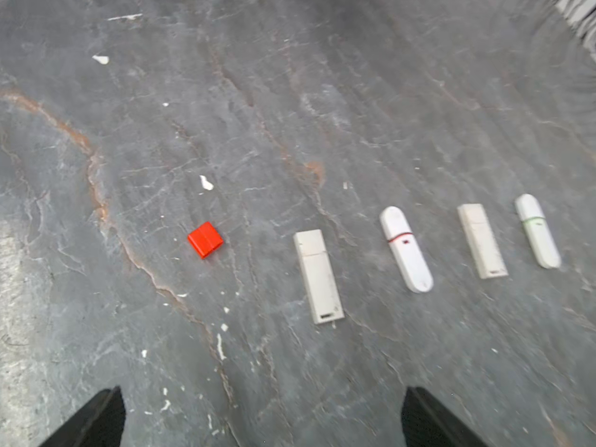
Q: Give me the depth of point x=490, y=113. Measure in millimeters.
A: I'd estimate 338 mm.
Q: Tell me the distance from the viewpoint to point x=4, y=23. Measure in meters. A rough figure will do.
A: I'd estimate 0.20 m.
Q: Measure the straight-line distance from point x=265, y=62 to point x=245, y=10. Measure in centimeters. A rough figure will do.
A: approx 6 cm
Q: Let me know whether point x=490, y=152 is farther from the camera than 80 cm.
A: no
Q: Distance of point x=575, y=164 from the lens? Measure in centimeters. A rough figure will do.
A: The camera is 35 cm from point x=575, y=164.
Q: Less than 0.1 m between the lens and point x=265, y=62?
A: no
